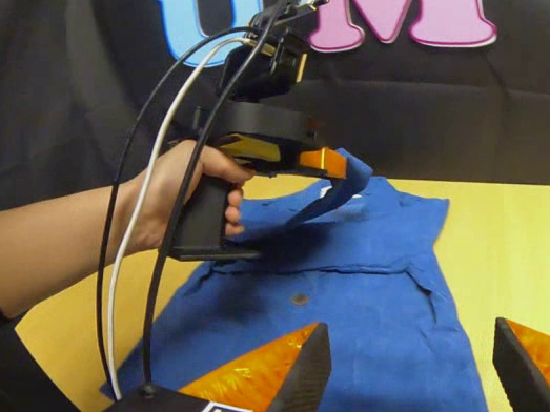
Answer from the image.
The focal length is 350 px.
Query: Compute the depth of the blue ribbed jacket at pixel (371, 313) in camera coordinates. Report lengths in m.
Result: Maybe 0.360 m.
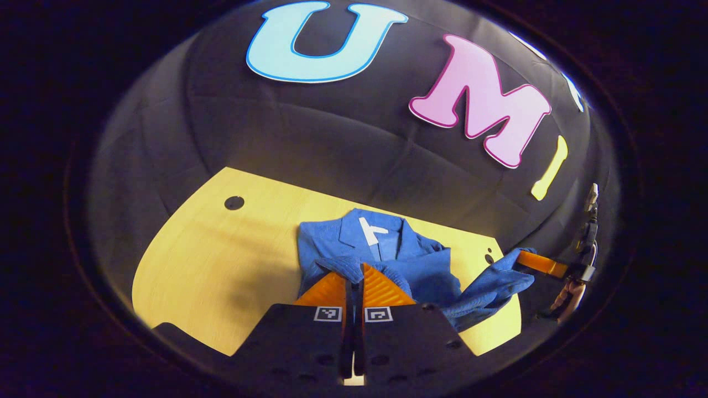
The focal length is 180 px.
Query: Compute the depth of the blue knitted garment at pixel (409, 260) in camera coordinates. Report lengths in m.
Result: Maybe 0.371 m.
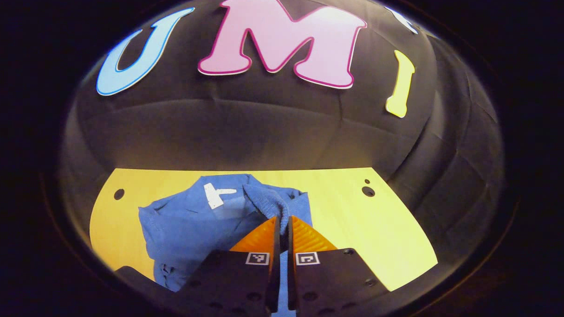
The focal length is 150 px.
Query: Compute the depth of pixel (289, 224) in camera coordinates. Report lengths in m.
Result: Maybe 0.119 m.
